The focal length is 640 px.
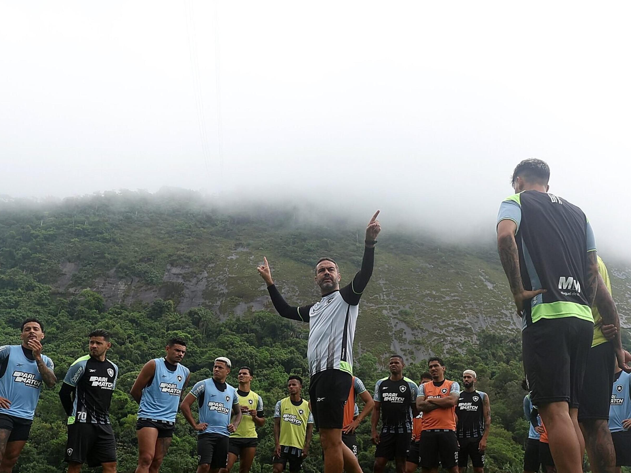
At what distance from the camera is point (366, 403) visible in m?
10.4

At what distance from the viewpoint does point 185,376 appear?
30.2ft

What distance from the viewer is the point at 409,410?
10614 mm

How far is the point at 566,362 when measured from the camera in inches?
157

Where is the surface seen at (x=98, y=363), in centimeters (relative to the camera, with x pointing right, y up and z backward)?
(-267, -158, -823)

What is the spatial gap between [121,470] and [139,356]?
31.6 m

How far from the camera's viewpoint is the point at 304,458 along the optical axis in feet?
38.5

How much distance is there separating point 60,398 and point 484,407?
22.8 feet

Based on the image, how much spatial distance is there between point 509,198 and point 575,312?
91 centimetres

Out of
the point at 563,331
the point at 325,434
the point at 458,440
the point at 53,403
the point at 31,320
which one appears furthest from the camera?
the point at 53,403

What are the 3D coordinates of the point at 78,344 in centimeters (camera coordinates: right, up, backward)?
(-2559, -1181, -7260)

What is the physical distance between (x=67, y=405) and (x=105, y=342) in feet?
2.84

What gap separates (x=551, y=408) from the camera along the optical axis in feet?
12.8

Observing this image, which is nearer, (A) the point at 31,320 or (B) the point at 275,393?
(A) the point at 31,320

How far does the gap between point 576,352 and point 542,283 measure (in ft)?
1.70

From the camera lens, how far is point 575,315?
409 centimetres

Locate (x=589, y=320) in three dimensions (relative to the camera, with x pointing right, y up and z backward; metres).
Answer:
(1.87, -0.57, -4.20)

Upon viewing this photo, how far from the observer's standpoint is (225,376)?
33.8 ft

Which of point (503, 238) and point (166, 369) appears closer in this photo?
point (503, 238)

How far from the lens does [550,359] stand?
3986 millimetres

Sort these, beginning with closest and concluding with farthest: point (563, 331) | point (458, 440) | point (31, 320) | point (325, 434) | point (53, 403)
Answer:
point (563, 331)
point (325, 434)
point (31, 320)
point (458, 440)
point (53, 403)

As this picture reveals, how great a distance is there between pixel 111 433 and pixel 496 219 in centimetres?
568

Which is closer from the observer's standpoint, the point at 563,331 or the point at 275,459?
the point at 563,331
